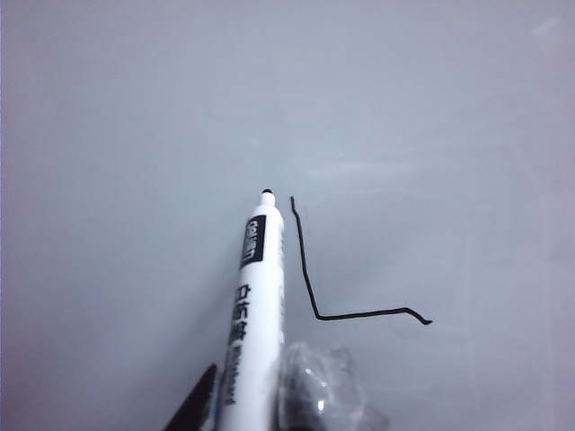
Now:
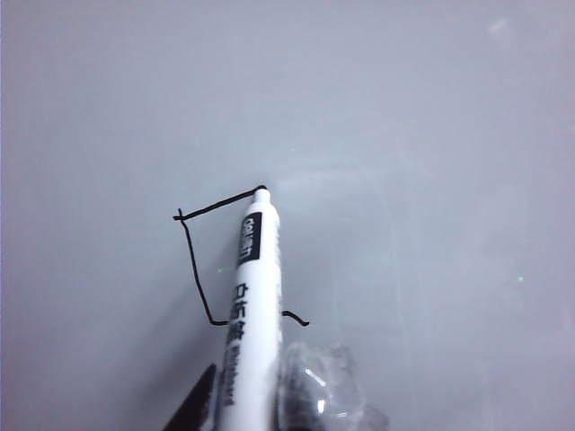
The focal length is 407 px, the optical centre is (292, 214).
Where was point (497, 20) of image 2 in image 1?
out of view
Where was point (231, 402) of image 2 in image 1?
on the gripper
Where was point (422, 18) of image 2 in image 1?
out of view
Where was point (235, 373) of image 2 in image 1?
on the gripper
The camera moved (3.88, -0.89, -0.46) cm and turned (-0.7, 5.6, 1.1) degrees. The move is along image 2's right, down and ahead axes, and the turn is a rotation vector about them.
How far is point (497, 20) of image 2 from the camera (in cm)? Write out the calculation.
Same point in image 1: out of view, so can't triangulate
Depth by eye ≈ 15.3 cm
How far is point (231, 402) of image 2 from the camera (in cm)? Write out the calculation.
Same point in image 1: it moves with the camera, so can't triangulate
Depth by eye ≈ 8.5 cm
